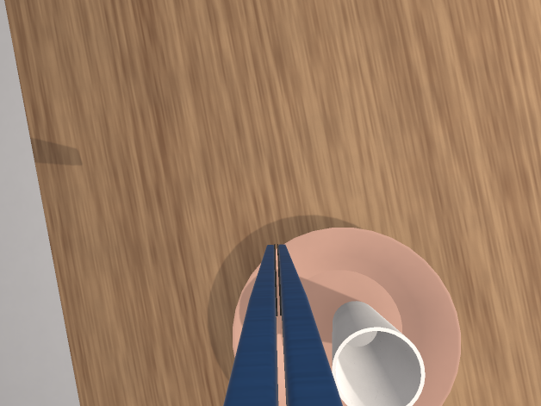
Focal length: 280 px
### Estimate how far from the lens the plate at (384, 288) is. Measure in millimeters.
About 302 millimetres

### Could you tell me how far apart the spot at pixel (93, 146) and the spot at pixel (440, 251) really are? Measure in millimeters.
About 408 millimetres

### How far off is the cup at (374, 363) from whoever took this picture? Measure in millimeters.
About 276 millimetres

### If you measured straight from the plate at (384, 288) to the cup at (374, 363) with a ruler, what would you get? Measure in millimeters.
About 73 millimetres

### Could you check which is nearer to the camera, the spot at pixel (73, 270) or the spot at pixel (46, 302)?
The spot at pixel (73, 270)

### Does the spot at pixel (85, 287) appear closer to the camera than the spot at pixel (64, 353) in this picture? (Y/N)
Y

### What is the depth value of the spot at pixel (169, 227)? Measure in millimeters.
About 327 millimetres

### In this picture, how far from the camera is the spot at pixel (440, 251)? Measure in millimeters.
About 299 millimetres

